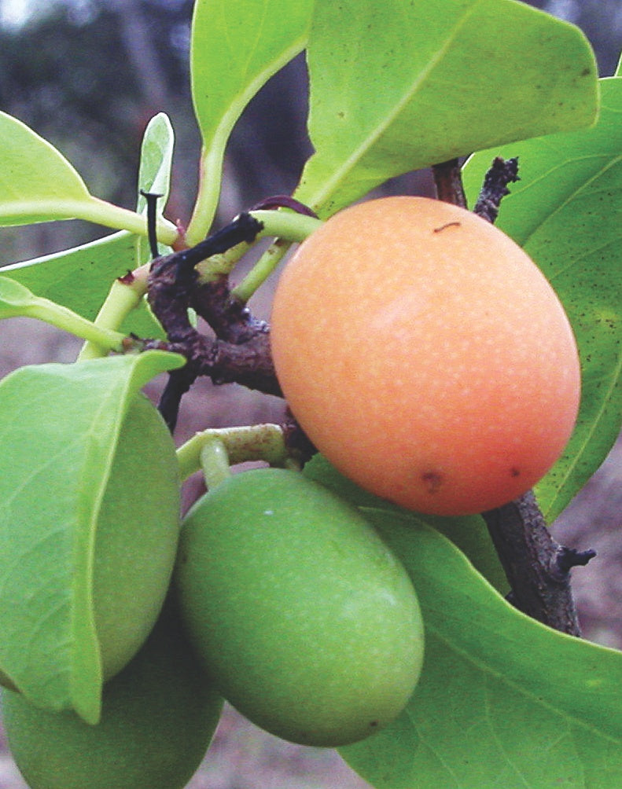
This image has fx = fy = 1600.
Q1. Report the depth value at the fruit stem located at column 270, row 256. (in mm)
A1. approximately 148 millimetres

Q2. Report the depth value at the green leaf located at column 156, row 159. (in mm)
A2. approximately 172 millimetres

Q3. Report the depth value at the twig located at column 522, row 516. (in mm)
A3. approximately 152 millimetres

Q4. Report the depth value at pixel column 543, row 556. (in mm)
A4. approximately 153 millimetres

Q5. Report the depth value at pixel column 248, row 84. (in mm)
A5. approximately 154 millimetres

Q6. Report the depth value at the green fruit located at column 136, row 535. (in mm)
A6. approximately 134 millimetres

